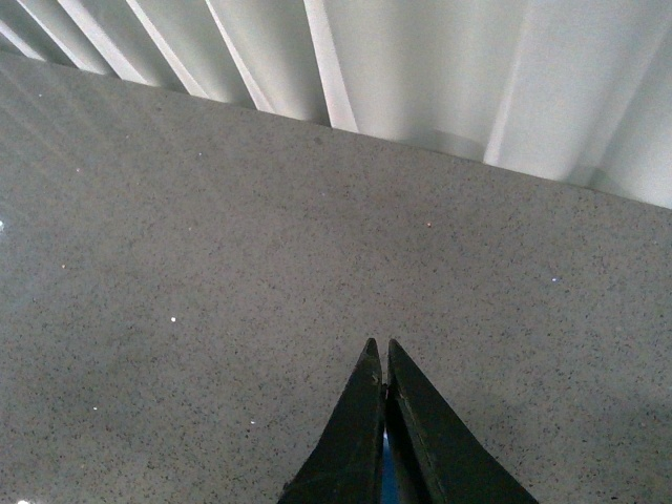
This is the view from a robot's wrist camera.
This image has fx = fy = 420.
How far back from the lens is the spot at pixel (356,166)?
51.4 cm
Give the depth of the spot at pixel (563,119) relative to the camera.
38.4 cm
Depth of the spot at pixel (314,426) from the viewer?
38.2 cm
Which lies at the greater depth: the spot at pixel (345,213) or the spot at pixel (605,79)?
The spot at pixel (345,213)
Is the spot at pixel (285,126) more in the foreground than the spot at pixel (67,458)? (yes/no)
No
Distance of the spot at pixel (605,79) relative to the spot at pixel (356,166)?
26.4 cm
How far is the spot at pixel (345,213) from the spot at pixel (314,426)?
23.2 cm
